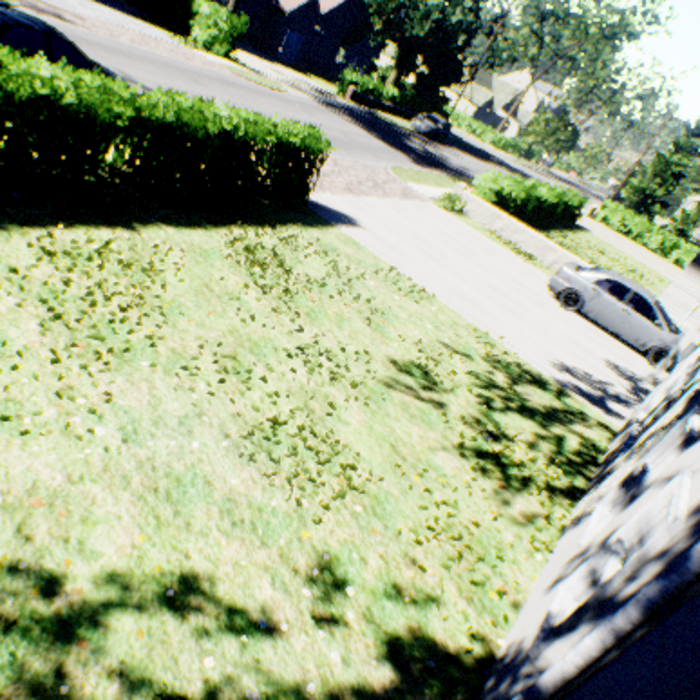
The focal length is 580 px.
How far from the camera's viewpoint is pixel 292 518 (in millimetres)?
5956

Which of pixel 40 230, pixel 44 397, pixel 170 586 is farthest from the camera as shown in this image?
pixel 40 230

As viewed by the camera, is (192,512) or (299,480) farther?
(299,480)

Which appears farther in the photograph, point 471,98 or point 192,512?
point 471,98

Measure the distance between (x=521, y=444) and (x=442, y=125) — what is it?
1658 inches

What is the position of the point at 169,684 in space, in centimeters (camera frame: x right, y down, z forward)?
(-130, 239, 403)

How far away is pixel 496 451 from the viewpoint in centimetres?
930

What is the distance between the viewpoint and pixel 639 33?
227 ft

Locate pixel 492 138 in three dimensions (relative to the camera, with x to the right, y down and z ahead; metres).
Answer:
(17.01, -25.84, 72.78)

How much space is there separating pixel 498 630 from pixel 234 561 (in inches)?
114

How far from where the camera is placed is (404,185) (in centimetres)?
2450

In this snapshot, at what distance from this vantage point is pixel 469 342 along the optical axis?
41.8 feet

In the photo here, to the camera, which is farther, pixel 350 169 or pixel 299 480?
pixel 350 169

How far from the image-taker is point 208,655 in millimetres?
4342

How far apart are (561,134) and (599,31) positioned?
12180mm

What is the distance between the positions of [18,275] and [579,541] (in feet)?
23.8

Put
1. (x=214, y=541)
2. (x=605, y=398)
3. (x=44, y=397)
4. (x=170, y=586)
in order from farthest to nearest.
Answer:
(x=605, y=398) > (x=44, y=397) > (x=214, y=541) > (x=170, y=586)

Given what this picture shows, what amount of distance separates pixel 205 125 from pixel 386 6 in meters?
40.7

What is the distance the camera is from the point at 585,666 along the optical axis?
11.0ft

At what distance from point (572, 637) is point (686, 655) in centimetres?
122

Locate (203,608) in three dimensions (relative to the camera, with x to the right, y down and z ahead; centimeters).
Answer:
(-121, 211, 463)

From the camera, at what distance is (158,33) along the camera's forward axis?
96.0 ft

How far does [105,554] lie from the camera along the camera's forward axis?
15.0 feet
